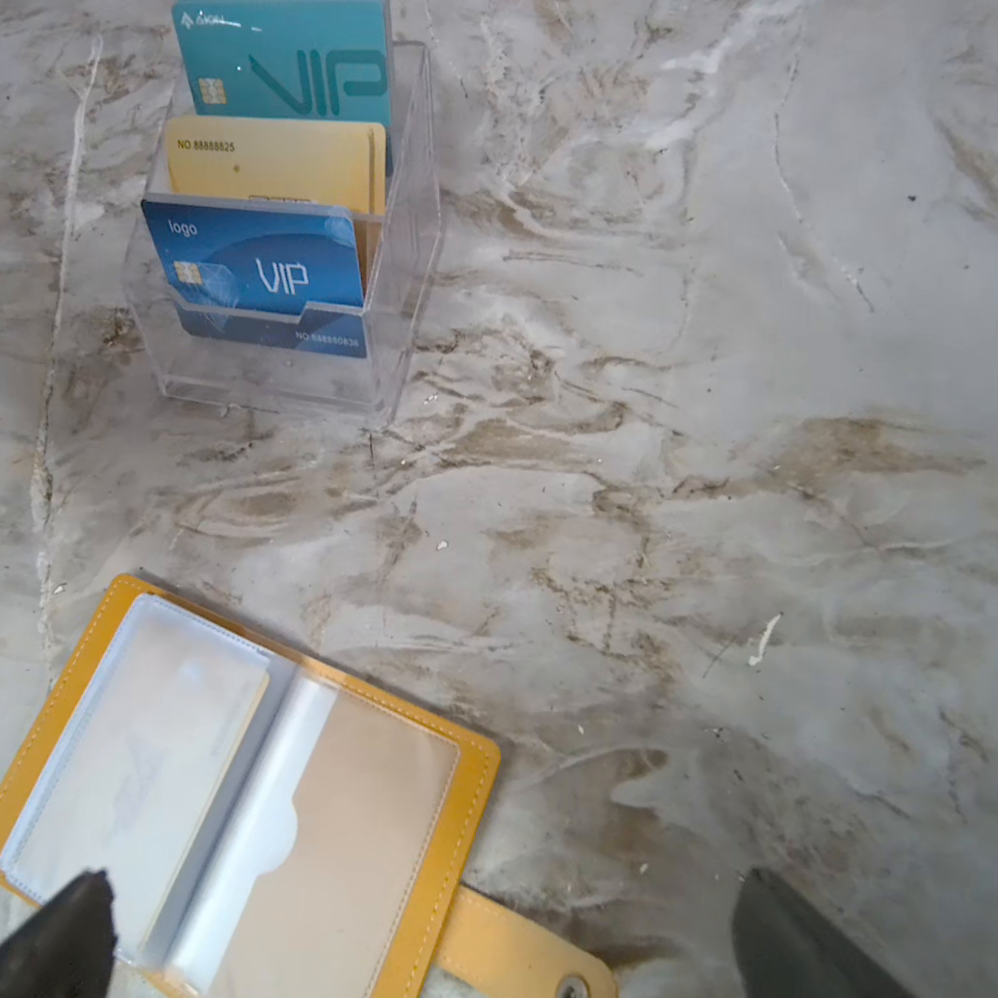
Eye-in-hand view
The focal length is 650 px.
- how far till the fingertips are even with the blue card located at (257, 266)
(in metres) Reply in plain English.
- Ignoring sideways offset, the blue card located at (257, 266) is ahead of the fingertips along the tool axis by 0.204 meters.
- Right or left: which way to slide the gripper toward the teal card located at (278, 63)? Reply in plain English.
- From the hand's current position, the teal card located at (278, 63) is to the left.
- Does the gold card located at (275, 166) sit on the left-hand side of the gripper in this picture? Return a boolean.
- True
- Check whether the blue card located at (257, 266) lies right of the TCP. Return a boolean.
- False
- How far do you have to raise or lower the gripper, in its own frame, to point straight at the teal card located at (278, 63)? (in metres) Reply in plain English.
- The up/down offset of the teal card located at (278, 63) from the tool axis, in the end effector's frame, is 0.127 meters up.
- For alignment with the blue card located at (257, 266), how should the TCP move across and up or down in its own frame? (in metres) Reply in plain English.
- The sideways and vertical offset from the gripper's axis to the blue card located at (257, 266) is 0.061 meters left and 0.062 meters up.
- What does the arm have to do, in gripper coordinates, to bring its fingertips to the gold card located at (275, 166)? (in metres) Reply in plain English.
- In the end effector's own frame, reaching the gold card located at (275, 166) takes a move of 0.053 meters left, 0.094 meters up and 0.215 meters forward.
